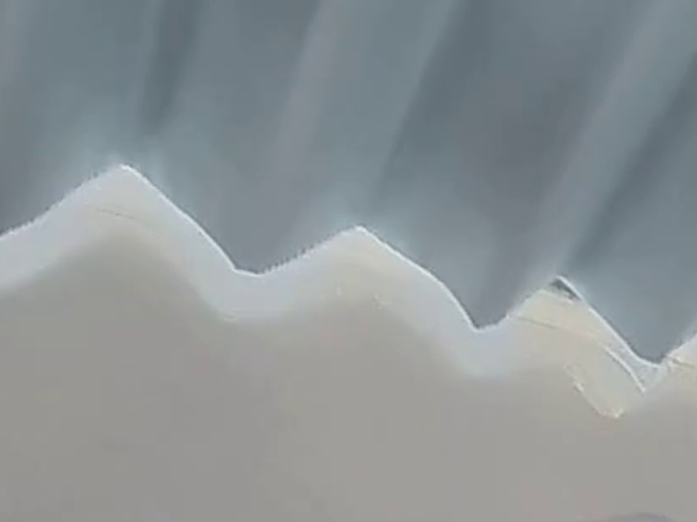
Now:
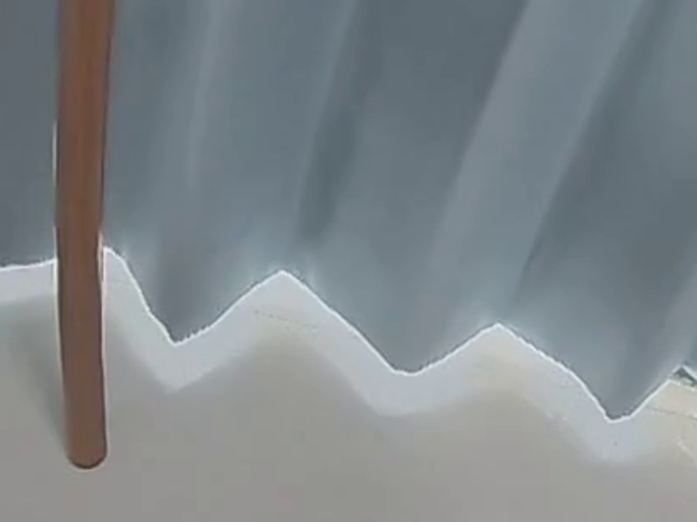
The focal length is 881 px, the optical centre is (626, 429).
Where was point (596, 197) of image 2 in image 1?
[462, 84]
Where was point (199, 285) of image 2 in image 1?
[27, 173]
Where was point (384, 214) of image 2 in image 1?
[229, 97]
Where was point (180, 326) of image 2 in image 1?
[6, 218]
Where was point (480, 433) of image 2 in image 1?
[336, 342]
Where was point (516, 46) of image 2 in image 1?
out of view
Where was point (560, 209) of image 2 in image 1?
[424, 98]
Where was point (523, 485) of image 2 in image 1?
[378, 395]
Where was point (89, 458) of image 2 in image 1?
out of view
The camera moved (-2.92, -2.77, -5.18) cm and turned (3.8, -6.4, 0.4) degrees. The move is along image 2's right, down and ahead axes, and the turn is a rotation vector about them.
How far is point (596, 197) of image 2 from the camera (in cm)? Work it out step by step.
In image 1: (462, 84)
Lens distortion: too large to triangulate
Estimated depth ≈ 74.3 cm
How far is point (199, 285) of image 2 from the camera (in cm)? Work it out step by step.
In image 1: (27, 173)
Lens distortion: too large to triangulate
Estimated depth ≈ 65.6 cm
